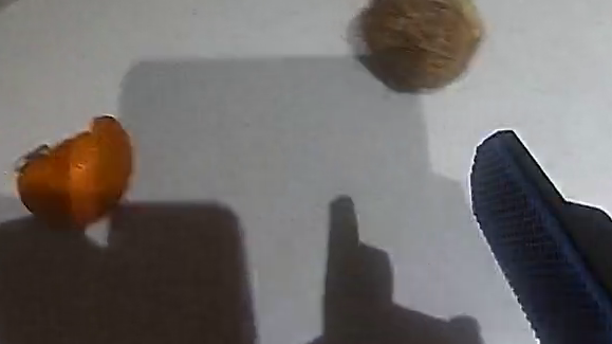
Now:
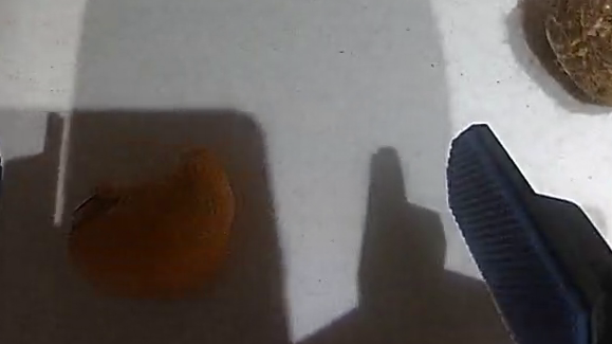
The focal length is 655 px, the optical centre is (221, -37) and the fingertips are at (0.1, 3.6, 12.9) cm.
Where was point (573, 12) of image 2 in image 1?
[378, 13]
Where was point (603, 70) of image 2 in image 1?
[405, 57]
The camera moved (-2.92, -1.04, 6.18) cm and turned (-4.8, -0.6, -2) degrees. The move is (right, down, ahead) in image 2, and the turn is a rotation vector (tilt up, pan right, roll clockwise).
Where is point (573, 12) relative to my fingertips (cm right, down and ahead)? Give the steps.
Same point in image 1: (378, 13)
Lens distortion: too large to triangulate
Depth ≈ 13.4 cm
Right of the camera ≈ 8.1 cm
Down from the camera ≈ 1.1 cm
Offset = (right, down, depth) - fingertips = (8.1, 1.1, 13.4) - (0.1, 3.6, 12.9) = (8.0, -2.5, 0.5) cm
Is that point where the fingertips would close? no
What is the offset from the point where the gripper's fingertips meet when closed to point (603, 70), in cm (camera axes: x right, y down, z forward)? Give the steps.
Same point in image 1: (405, 57)
Lens distortion: too large to triangulate
Depth ≈ 12.9 cm
Right of the camera ≈ 8.7 cm
Down from the camera ≈ 2.4 cm
Offset = (right, down, depth) - fingertips = (8.7, 2.4, 12.9) - (0.1, 3.6, 12.9) = (8.6, -1.2, 0.0) cm
Is that point where the fingertips would close? no
